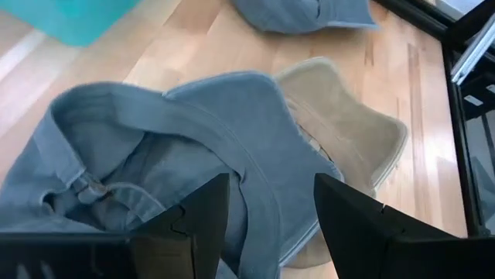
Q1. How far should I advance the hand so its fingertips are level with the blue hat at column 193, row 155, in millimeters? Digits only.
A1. 110

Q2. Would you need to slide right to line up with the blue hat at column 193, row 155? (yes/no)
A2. no

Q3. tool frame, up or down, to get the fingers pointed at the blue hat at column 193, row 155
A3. down

